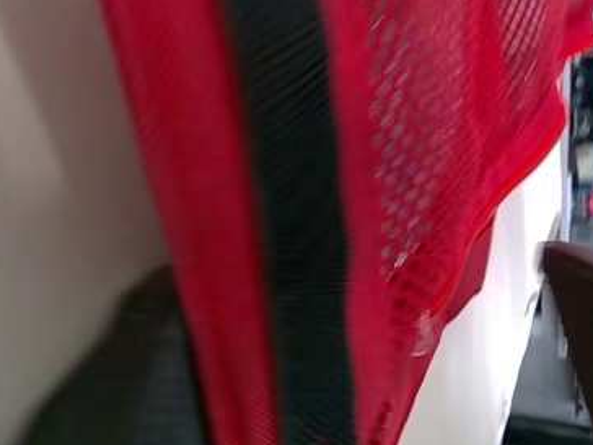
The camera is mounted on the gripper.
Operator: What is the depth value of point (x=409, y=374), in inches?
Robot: Along the camera's viewing axis, point (x=409, y=374) is 4.9 inches out.
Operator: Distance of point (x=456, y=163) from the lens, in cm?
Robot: Point (x=456, y=163) is at a depth of 13.9 centimetres.
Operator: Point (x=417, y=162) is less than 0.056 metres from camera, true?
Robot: No
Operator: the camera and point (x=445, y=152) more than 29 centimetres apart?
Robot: No
